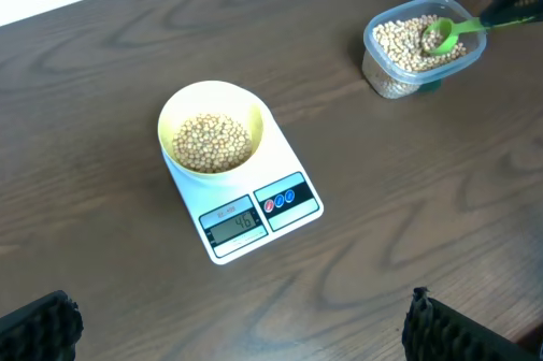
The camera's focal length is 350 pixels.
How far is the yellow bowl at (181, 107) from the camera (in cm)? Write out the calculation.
Physical size ≈ 11.7 cm
Opposite edges: (162, 111), (258, 146)
Apparent size = √((258 - 162)² + (146 - 111)²) = 102 px
Depth = focal length × physical size / apparent size = 350 × 11.7 / 102 = 40.1 cm
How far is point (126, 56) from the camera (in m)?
0.516
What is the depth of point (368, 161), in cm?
47.4
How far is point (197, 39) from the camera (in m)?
0.535
